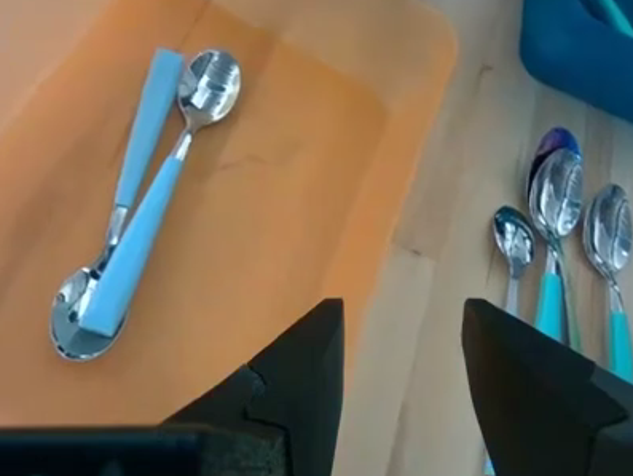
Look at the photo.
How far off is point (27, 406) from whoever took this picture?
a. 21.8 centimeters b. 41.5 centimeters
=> a
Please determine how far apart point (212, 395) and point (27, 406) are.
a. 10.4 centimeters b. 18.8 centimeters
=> b
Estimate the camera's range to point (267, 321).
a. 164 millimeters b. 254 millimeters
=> b
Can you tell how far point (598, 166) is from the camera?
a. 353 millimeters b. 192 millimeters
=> a
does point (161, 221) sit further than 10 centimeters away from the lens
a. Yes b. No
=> a
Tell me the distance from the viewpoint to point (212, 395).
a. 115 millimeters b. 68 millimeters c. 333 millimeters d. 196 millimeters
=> b
